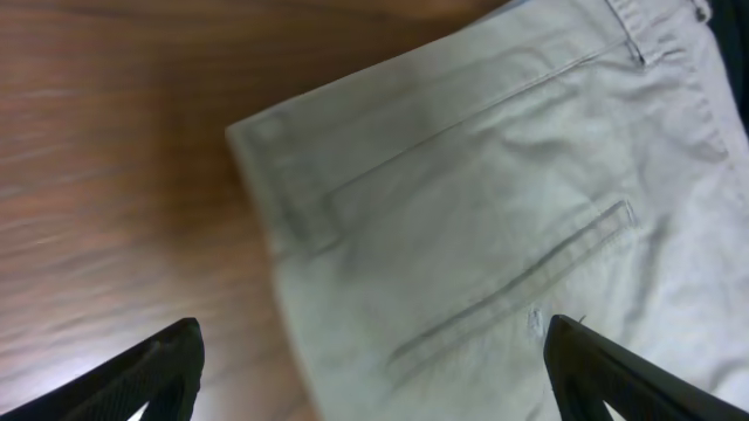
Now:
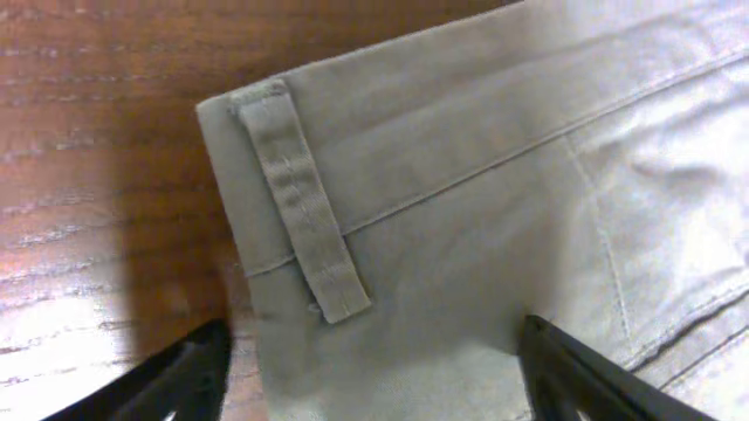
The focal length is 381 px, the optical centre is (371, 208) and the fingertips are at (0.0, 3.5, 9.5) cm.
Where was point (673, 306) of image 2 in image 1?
[544, 232]
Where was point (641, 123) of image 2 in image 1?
[507, 115]
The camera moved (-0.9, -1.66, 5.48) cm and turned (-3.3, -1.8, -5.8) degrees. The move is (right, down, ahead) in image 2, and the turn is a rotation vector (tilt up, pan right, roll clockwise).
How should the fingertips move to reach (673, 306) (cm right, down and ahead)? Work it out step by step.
Match in image 1: (544, 232)
Lens distortion: small
With the camera's turn undone = (544, 232) rotated by (3.3, 1.8, 5.8) degrees = (556, 228)
Shift in x = 556 - 673 = -117 px
Pixels from centre = 556 - 371 = 185 px
Depth = (focal length * move right - pixels from centre * move ahead) / shift = (381 * (-0.9) - 185 * 5.48) / (-117) = (-342.9 - 1013.8) / (-117) = -1356.7 / (-117) = 11.6 cm
Right of the camera ~ 9.4 cm
Down from the camera ~ 3.0 cm
From the fingertips = (right, down, depth) - fingertips = (9.4, 3.0, 11.6) - (0.0, 3.5, 9.5) = (9.4, -0.5, 2.1) cm
Would the fingertips close on that exact spot? no
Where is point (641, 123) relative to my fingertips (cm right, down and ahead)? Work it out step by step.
Match in image 1: (507, 115)
Lens distortion: small
With the camera's turn undone = (507, 115) rotated by (3.3, 1.8, 5.8) degrees = (533, 105)
Shift in x = 533 - 641 = -108 px
Pixels from centre = 533 - 371 = 162 px
Depth = (focal length * move right - pixels from centre * move ahead) / shift = (381 * (-0.9) - 162 * 5.48) / (-108) = (-342.9 - 887.76) / (-108) = -1230.66 / (-108) = 11.4 cm
Right of the camera = (x - centre x) * depth / focal length = (641 - 371) * 11.4 / 381 = 8.1 cm
Down from the camera = (y - centre y) * depth / focal length = (123 - 208) * 11.4 / 381 = -2.5 cm
From the fingertips = (right, down, depth) - fingertips = (8.1, -2.5, 11.4) - (0.0, 3.5, 9.5) = (8.1, -6.0, 1.9) cm
Would the fingertips close on that exact spot? no
